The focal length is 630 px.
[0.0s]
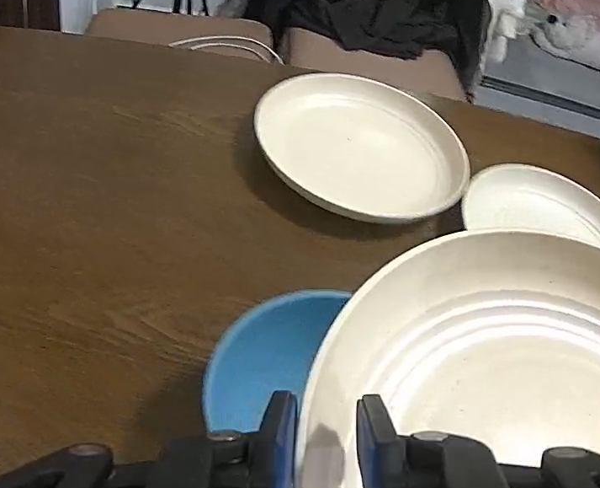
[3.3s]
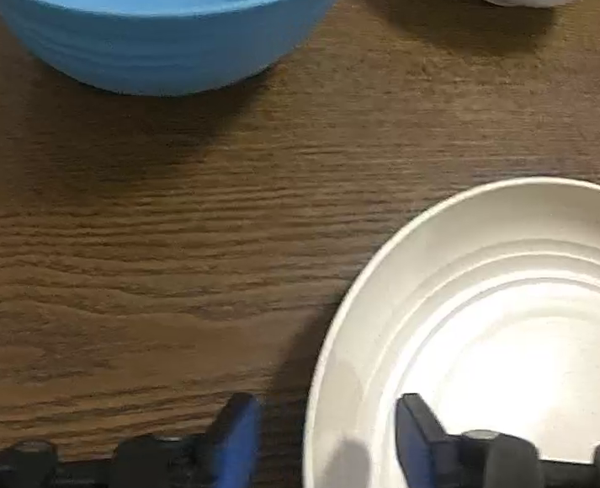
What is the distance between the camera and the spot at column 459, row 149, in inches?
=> 10.1 in
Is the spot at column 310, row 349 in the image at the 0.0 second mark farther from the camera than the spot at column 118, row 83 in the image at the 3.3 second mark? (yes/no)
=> yes
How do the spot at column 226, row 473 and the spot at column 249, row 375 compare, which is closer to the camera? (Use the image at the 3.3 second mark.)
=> the spot at column 226, row 473
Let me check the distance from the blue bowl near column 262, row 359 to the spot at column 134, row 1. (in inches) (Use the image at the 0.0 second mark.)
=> 64.4 in
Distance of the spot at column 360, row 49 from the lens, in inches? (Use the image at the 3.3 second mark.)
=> 10.9 in
